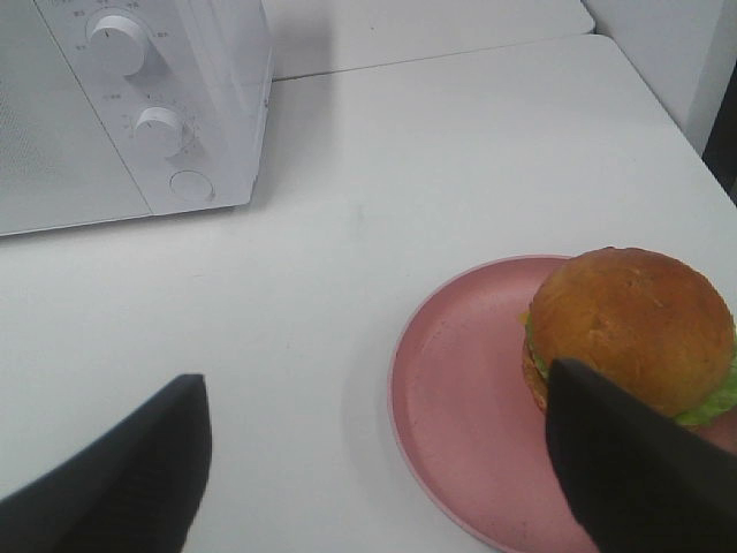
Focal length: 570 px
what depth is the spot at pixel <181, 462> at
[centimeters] 9.6
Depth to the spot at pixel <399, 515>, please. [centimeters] 33.4
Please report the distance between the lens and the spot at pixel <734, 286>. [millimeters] 420
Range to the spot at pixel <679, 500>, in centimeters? 7.2
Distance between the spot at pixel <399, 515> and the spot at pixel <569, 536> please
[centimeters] 9.3
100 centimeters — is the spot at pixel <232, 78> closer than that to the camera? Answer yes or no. yes
